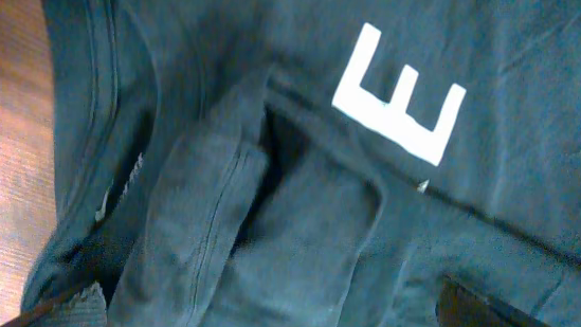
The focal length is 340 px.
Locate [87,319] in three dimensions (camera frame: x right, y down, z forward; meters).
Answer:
(-0.051, 0.039, 0.083)

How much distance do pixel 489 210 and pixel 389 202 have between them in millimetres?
83

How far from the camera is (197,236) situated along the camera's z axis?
14.2cm

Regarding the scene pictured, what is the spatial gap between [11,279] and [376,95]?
20.8 cm

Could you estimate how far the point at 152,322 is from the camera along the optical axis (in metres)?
0.136

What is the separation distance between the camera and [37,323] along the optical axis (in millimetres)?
66

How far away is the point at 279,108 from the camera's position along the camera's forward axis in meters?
0.181

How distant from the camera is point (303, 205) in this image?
17.7 cm

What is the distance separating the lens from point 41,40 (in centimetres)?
14.5

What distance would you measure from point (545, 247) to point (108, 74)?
0.318 m

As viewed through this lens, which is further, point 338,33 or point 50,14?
point 338,33

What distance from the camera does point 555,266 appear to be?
0.272 metres

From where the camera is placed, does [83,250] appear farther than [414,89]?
No

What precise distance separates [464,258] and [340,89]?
0.148 m

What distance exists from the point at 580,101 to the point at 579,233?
103mm

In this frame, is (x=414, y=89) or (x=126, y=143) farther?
(x=414, y=89)

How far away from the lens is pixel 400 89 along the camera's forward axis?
21.0 centimetres

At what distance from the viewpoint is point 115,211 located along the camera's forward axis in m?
0.158

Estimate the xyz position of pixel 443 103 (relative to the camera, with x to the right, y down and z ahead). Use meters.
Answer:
(0.096, -0.038, 0.221)

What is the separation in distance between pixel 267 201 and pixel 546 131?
0.217m

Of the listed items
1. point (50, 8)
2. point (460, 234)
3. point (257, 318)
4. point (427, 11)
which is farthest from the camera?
point (460, 234)

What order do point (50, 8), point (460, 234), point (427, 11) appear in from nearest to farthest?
point (50, 8) → point (427, 11) → point (460, 234)

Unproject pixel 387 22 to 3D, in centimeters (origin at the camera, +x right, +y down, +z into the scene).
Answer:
(5.6, -8.1, 20.3)
